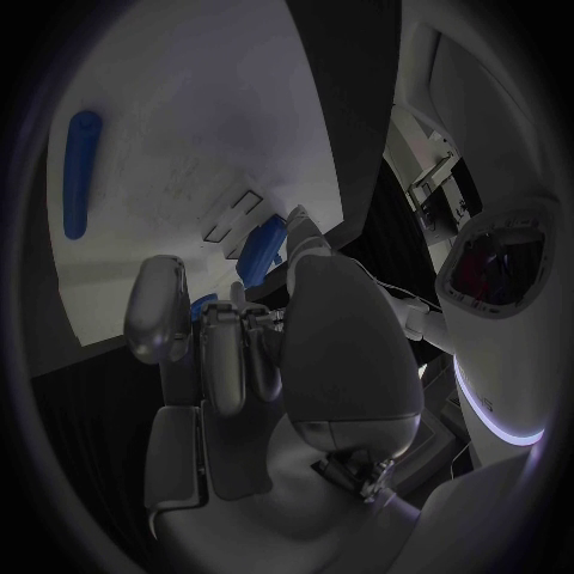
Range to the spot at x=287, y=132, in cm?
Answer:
9.0 centimeters.
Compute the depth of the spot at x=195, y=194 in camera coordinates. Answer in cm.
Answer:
9.6 centimeters.
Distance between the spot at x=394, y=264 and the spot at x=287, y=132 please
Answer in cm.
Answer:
139.3 centimeters.
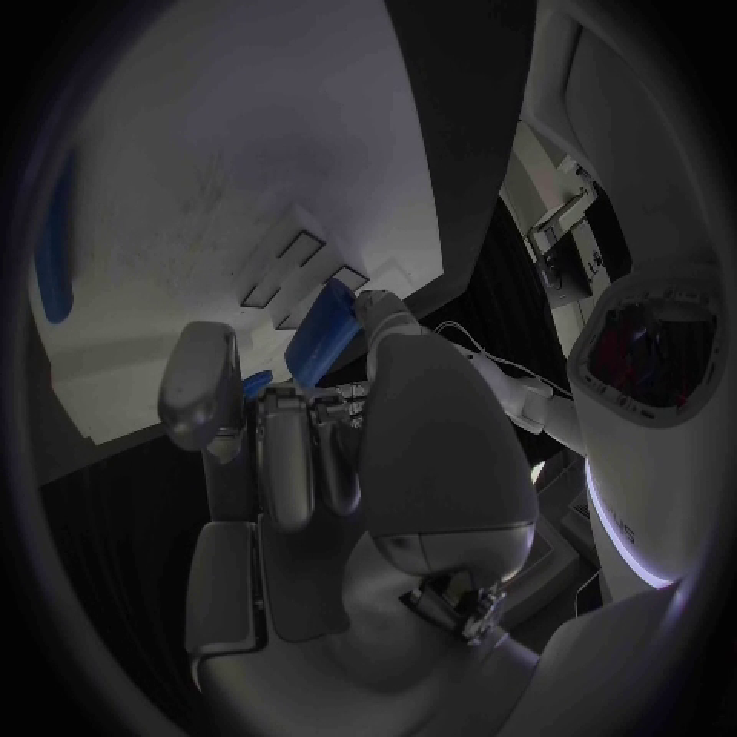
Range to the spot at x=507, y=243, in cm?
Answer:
103.1 centimeters.
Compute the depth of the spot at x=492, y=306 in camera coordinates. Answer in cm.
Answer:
113.7 centimeters.
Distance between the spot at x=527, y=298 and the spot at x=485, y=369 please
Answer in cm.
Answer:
100.3 centimeters.
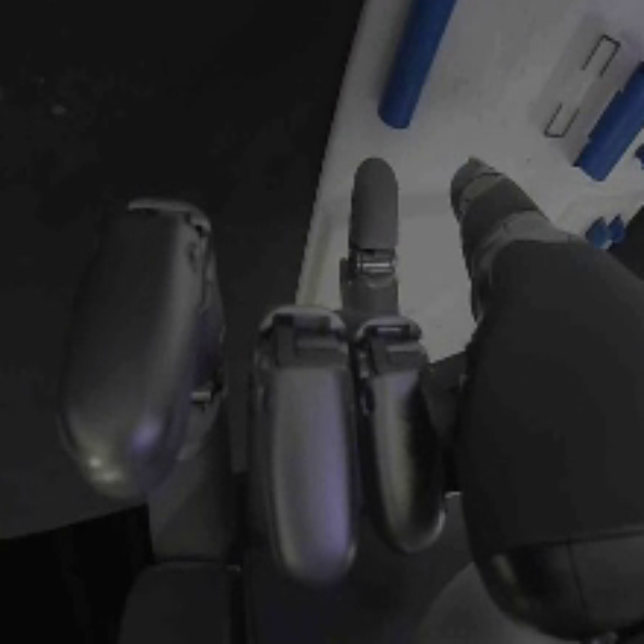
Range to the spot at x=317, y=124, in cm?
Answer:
15.7 centimeters.
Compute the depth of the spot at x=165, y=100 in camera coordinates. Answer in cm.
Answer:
13.0 centimeters.
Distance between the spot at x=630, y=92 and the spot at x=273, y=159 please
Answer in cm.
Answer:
18.9 centimeters.
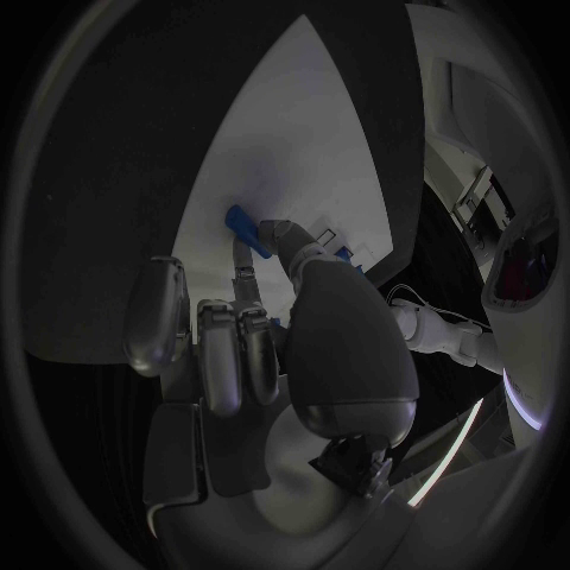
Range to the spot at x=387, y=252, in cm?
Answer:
32.2 centimeters.
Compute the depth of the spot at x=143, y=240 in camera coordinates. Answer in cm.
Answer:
9.5 centimeters.
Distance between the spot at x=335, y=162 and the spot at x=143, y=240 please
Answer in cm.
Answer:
16.0 centimeters.
